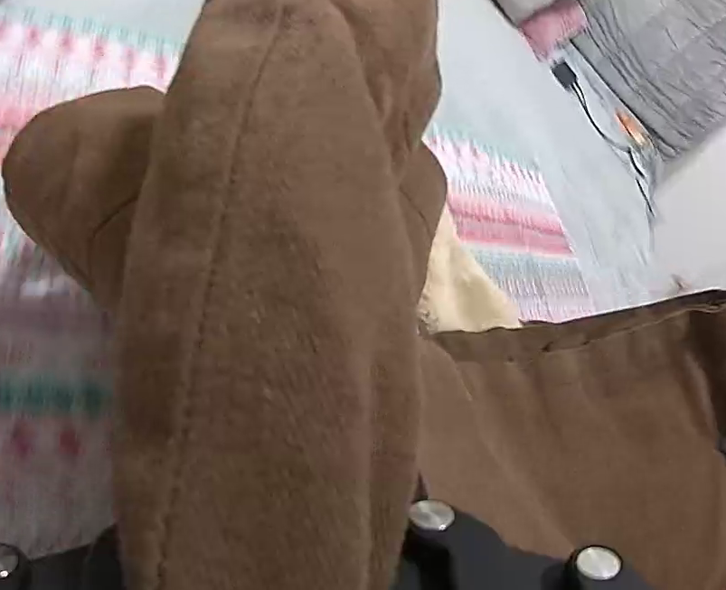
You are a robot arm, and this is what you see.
Comparing pixel 695,94 and the brown garment at 280,264, the more distant object is pixel 695,94.
The range from the camera to pixel 702,88 is 1442 millimetres.
In camera coordinates, pixel 9,347 has a depth of 238 millimetres.
Pixel 504,270 is at a depth of 626 millimetres.
Between pixel 609,44 and the brown garment at 280,264, the distance is 1762 millimetres.
The distance of pixel 9,347 from pixel 22,346 is about 7 millimetres.
The camera's distance to pixel 584,288 comes out to 775 millimetres.
